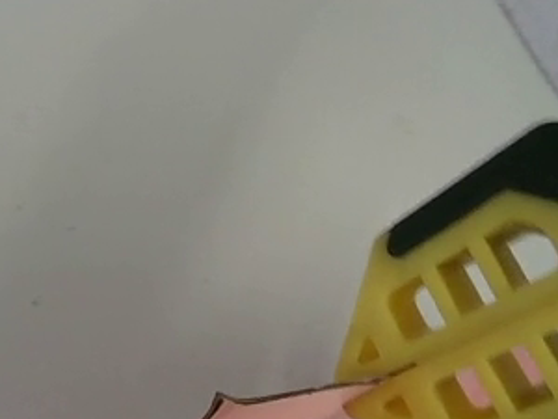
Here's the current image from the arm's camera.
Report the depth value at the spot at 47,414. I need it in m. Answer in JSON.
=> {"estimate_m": 0.31}
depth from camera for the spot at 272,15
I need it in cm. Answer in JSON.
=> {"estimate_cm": 47}
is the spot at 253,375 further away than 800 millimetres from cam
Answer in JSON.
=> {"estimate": false}
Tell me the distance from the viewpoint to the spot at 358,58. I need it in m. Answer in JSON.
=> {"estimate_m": 0.47}
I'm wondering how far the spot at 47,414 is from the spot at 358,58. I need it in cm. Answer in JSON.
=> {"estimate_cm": 28}
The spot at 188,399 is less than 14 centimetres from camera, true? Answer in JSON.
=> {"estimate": false}
